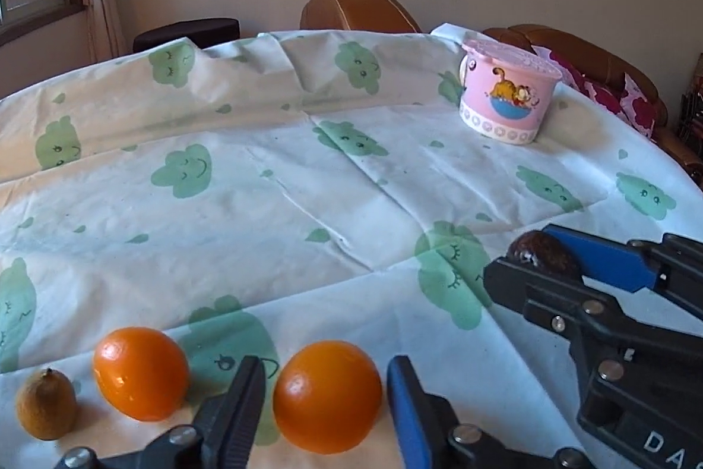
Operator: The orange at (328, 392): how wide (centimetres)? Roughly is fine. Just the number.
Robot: 3
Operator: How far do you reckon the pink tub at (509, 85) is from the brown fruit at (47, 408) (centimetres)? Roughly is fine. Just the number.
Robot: 38
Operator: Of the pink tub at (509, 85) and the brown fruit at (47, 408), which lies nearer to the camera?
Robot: brown fruit
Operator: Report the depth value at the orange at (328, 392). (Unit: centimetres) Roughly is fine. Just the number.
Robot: 11
